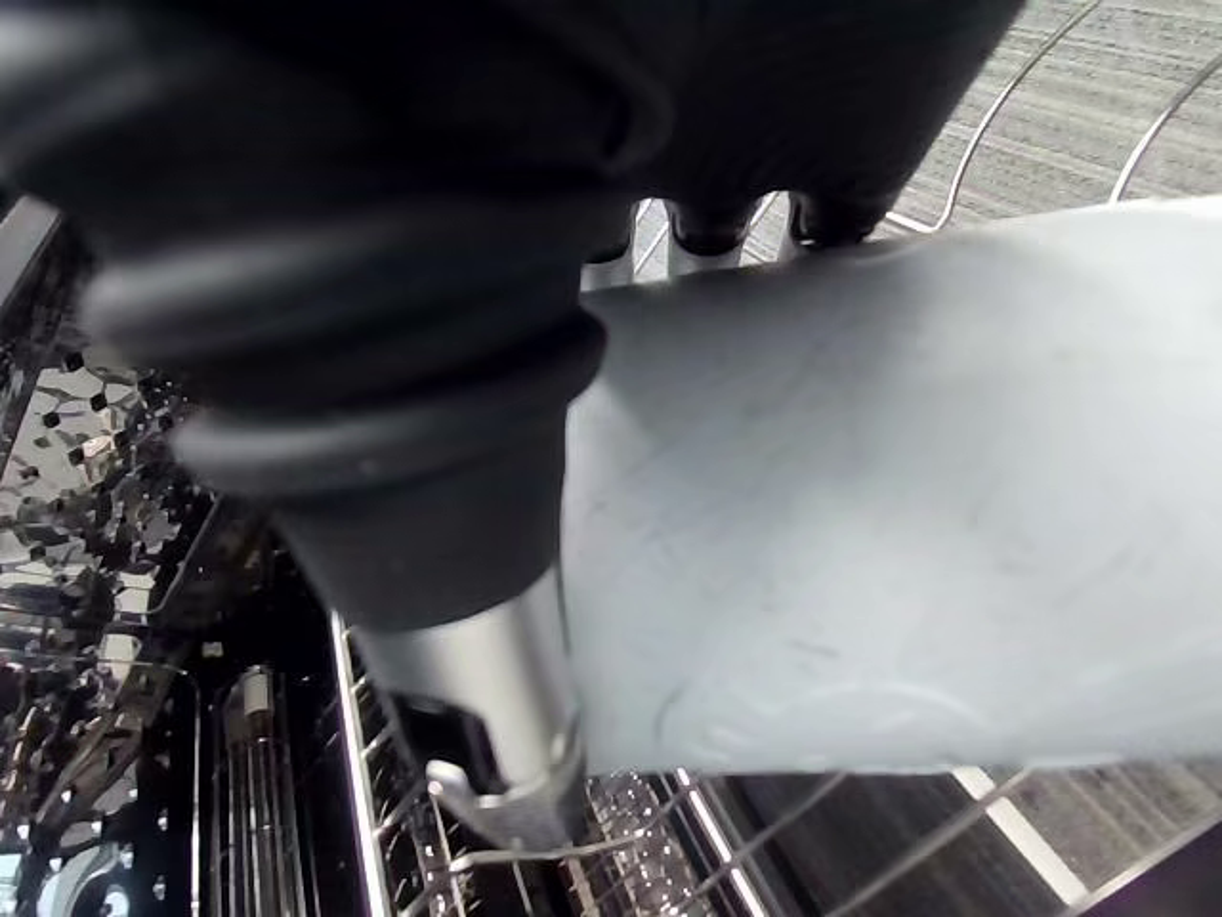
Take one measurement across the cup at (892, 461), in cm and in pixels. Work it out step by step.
Real size ≈ 7.4 cm
Opposite edges: (892, 245), (892, 772)
Apparent size = 772 − 245 = 527 px
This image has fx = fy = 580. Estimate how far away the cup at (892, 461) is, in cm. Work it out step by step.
Depth = focal length × real size / apparent size = 580 × 7.4 / 527 = 8.1 cm
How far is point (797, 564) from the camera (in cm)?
7.8
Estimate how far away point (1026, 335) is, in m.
0.07
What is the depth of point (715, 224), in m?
0.10
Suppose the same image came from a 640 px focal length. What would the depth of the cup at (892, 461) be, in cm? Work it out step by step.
Depth = focal length × real size / apparent size = 640 × 7.4 / 527 = 9.0 cm
